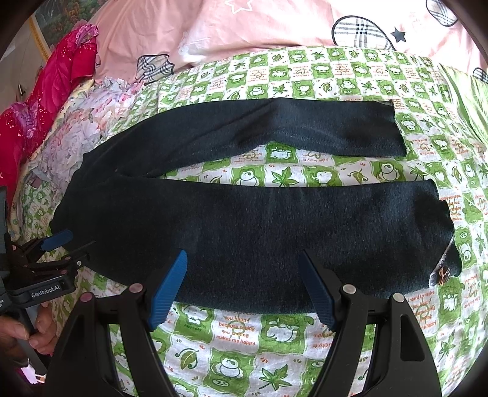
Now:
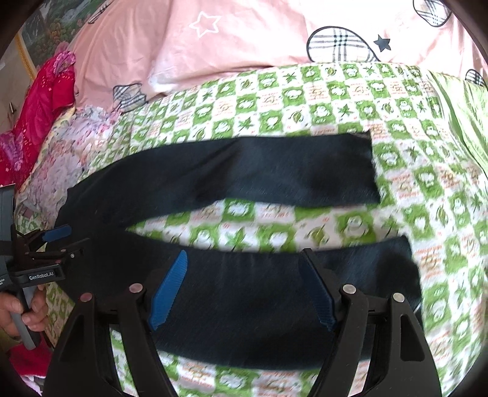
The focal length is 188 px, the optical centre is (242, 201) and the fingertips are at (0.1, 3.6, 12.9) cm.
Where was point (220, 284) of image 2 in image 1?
[268, 219]
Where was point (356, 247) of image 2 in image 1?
[394, 182]
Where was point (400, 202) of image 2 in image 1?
[421, 157]
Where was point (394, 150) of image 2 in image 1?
[412, 119]
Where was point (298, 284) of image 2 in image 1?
[348, 215]
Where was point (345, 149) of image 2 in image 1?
[371, 113]
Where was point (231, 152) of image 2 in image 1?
[270, 108]
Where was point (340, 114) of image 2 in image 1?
[364, 88]
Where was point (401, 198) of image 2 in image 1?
[422, 154]
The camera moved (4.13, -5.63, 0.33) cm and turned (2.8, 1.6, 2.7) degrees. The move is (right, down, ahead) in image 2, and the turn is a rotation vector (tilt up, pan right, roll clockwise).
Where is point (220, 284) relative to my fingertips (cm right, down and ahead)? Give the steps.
Match in image 1: (268, 219)
Lens distortion: too large to triangulate
Depth ~ 16.7 cm
Right of the camera ~ -2.1 cm
Down from the camera ~ 7.9 cm
From the fingertips = (right, down, depth) - fingertips = (-2.1, 7.9, 16.7) - (0.1, 3.6, 12.9) = (-2.2, 4.3, 3.8) cm
Between the fingers? no
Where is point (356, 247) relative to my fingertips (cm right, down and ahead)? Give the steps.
Match in image 1: (394, 182)
Lens distortion: too large to triangulate
Depth ~ 13.5 cm
Right of the camera ~ 9.7 cm
Down from the camera ~ 3.9 cm
From the fingertips = (right, down, depth) - fingertips = (9.7, 3.9, 13.5) - (0.1, 3.6, 12.9) = (9.6, 0.3, 0.6) cm
Between the fingers? no
